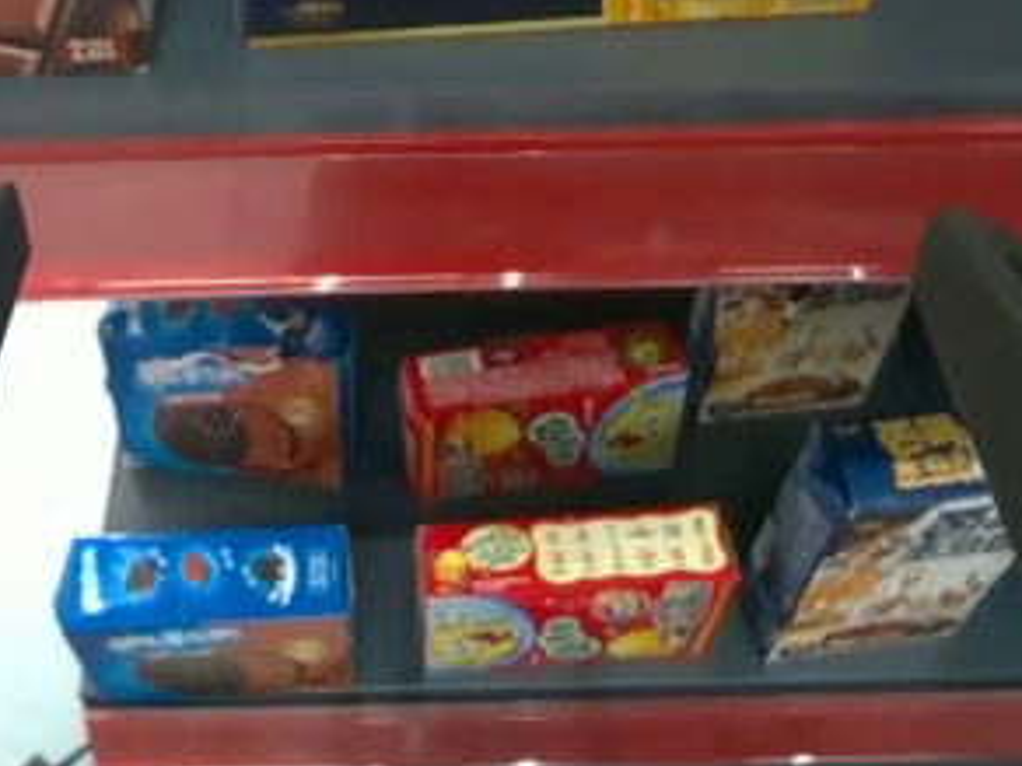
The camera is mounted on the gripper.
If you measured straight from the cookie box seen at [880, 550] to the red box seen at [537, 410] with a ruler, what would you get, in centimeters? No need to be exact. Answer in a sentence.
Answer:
Measured in 3D, the distance from the cookie box seen at [880, 550] to the red box seen at [537, 410] is 17 cm.
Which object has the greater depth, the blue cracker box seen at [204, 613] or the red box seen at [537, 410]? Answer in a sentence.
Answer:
As for the blue cracker box seen at [204, 613] and the red box seen at [537, 410], the farther away is the red box.
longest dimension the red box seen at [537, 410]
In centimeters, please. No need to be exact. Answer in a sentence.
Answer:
Taking its longest dimension, the red box seen at [537, 410] measures about 15 cm.
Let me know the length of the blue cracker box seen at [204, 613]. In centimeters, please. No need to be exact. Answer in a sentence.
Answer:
Judging from the image, the blue cracker box seen at [204, 613] is about 13 cm long.
